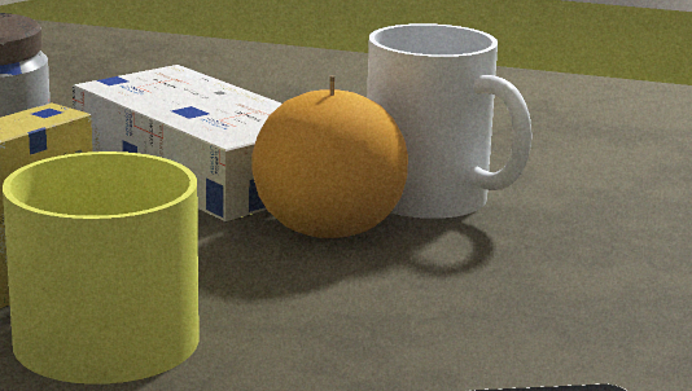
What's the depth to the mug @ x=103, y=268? approximately 578 mm
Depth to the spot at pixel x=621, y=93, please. approximately 1026 mm
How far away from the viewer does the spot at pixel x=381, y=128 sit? approximately 726 mm
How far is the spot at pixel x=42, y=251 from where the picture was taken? approximately 580 mm
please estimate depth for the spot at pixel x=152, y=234 approximately 582 mm
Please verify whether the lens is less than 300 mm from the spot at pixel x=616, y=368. no
